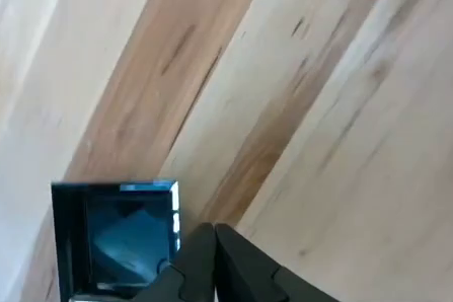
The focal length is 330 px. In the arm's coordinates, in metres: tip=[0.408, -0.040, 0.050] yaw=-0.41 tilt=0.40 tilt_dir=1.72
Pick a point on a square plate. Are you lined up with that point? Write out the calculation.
Square plate: at (119, 237)
Where the gripper would land: (229, 225)
Gap right in the picture ≈ -0.051 m
Gap up in the picture ≈ -0.007 m
Picture right, in the arm's axes = (cos(yaw), sin(yaw)) = (cos(-0.41), sin(-0.41)) = (0.917, -0.399)
Picture up, in the arm's axes = (-sin(yaw), cos(yaw)) = (0.399, 0.917)
Move = gap right × picture right + gap up × picture up = -0.051 × (0.917, -0.399) + (-0.007) × (0.399, 0.917) = (-0.050, 0.014) m
New position = tip + move = (0.408, -0.040) + (-0.050, 0.014) = (0.358, -0.026) m
Distance to move = √((-0.050)² + 0.014²) = 0.052 m
Lined up (within 0.02 m)? 0.052 ≥ 0.02, so no
